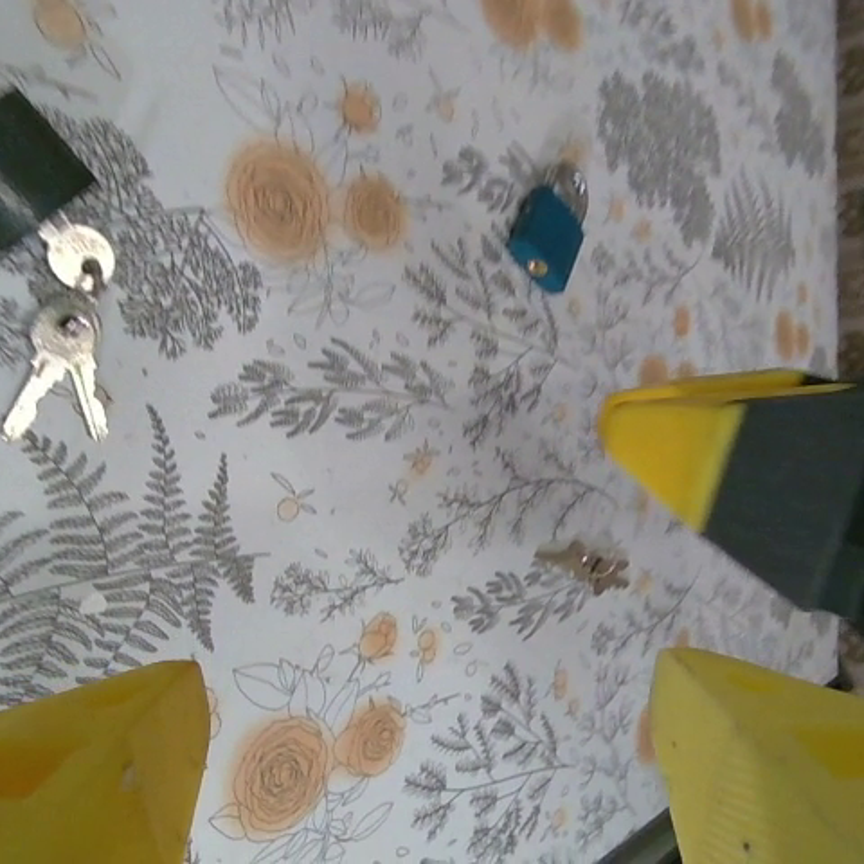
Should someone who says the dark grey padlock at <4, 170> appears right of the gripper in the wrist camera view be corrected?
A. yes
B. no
A. yes
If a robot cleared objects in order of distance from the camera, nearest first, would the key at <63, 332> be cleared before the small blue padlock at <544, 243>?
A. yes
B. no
A. yes
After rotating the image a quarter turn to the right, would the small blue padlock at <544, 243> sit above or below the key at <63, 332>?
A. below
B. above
A. below
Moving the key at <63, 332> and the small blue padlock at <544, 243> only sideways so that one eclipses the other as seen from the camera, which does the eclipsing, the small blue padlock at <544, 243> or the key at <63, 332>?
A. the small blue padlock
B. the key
B. the key
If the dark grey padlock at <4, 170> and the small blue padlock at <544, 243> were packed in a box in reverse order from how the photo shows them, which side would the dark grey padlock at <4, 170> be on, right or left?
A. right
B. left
A. right
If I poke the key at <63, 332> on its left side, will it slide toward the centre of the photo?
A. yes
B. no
A. yes
